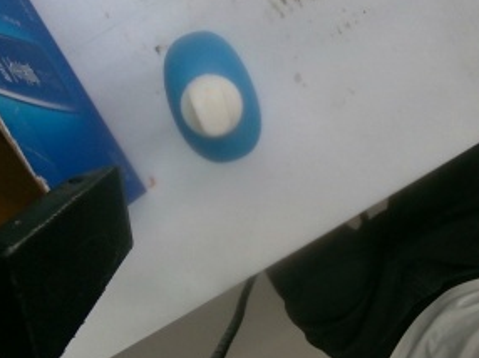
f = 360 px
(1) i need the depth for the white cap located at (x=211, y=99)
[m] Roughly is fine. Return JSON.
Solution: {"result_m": 0.19}
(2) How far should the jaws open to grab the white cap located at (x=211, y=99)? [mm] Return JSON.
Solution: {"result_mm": 32}
